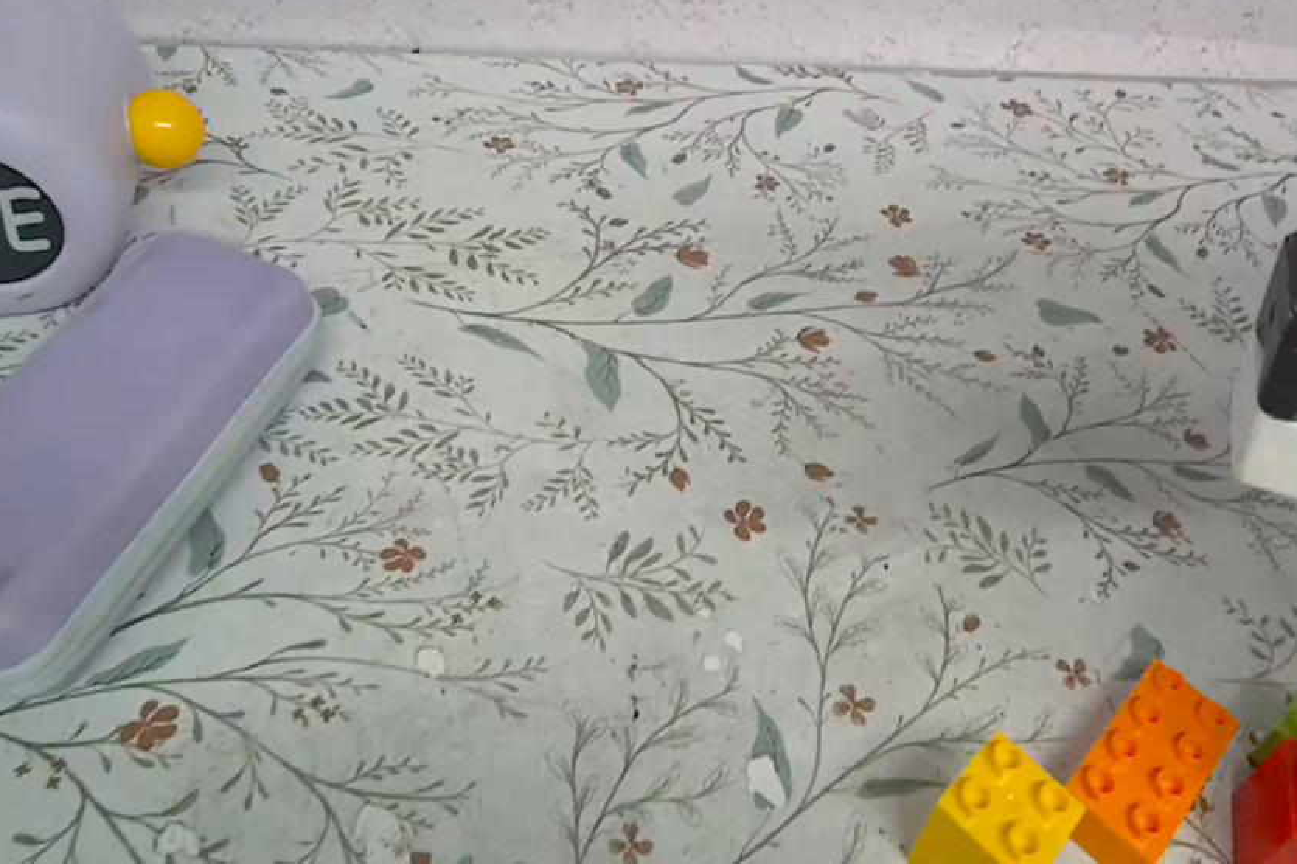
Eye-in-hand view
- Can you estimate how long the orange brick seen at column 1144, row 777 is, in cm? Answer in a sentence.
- Judging from the image, the orange brick seen at column 1144, row 777 is about 6.2 cm long.
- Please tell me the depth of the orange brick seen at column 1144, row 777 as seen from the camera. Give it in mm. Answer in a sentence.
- From the viewpoint of this photo, the orange brick seen at column 1144, row 777 is 323 mm away.
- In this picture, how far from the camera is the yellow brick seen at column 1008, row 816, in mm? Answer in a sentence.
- In camera coordinates, the yellow brick seen at column 1008, row 816 has a depth of 290 mm.
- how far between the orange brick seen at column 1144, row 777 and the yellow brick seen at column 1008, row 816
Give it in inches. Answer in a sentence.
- The straight-line distance between the orange brick seen at column 1144, row 777 and the yellow brick seen at column 1008, row 816 is 2.3 in.
